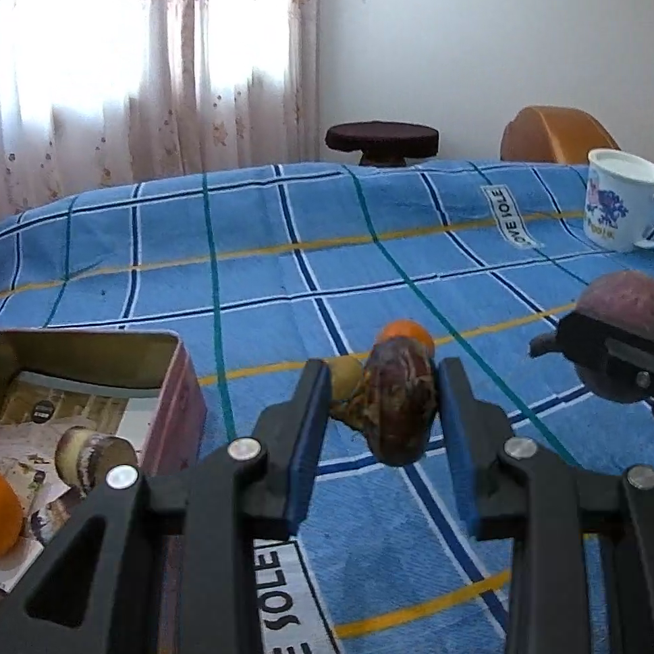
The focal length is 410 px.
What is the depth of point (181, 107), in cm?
129.3
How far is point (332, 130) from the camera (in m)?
2.069
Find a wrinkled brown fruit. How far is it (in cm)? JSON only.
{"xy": [399, 406], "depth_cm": 10.8}
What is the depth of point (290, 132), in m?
2.153
